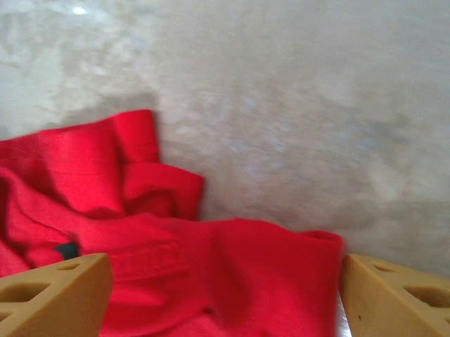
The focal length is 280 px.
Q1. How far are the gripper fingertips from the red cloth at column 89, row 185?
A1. ~7.9 centimeters.

